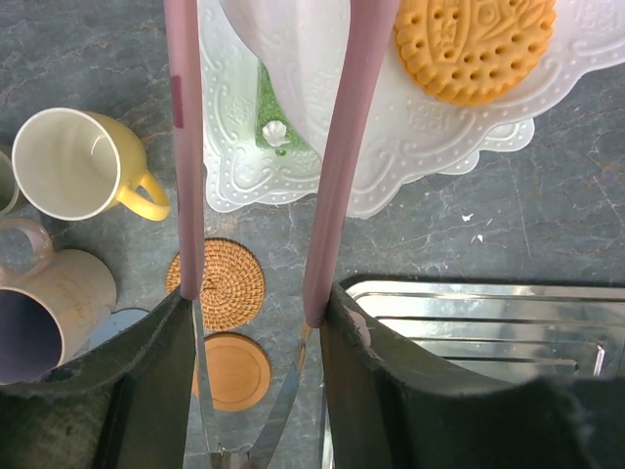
Mirror the photo across its vertical centre line. From the orange biscuit, which way is the beige-lilac mug at (29, 313) now, right or left? -> Right.
Would an on-camera flash light the orange biscuit less strongly than the beige-lilac mug at (29, 313)? -> No.
If the gripper always grabs whichever remaining object is closest to the camera, would it grab the orange biscuit earlier than the beige-lilac mug at (29, 313)? -> Yes.
